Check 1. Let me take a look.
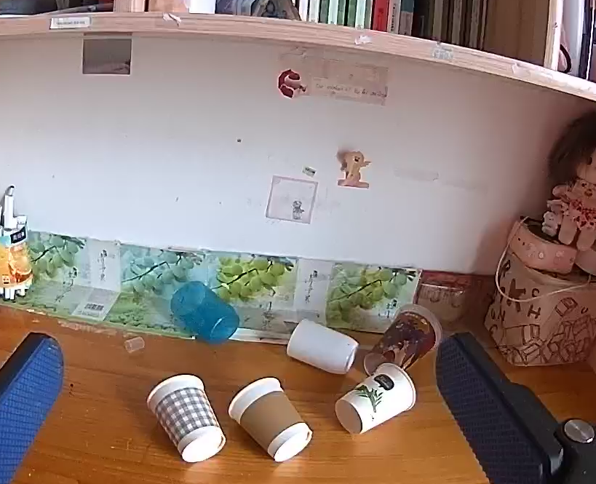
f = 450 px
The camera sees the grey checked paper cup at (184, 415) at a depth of 48.8 centimetres.
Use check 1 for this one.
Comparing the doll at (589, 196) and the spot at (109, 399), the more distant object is the doll at (589, 196).
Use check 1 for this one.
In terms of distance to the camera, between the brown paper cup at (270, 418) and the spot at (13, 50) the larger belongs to the spot at (13, 50).
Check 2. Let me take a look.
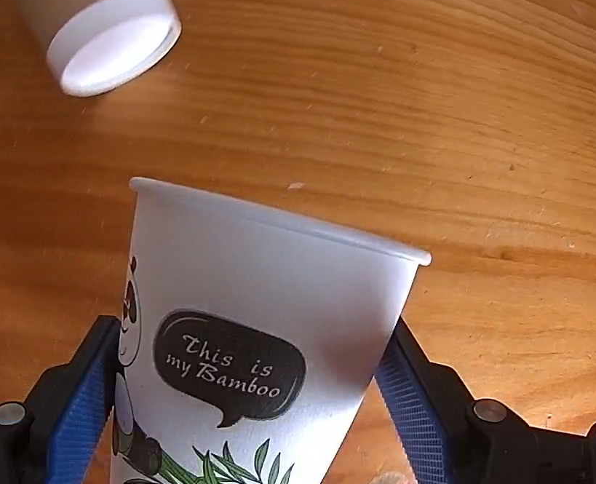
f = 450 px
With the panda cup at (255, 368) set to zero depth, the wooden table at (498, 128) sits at 13.2 centimetres.
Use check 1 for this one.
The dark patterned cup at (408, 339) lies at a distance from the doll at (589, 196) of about 40.3 centimetres.
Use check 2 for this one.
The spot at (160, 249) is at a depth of 8.0 centimetres.
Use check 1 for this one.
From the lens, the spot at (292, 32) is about 32.9 centimetres away.
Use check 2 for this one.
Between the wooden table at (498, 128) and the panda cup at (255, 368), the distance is 19.0 centimetres.
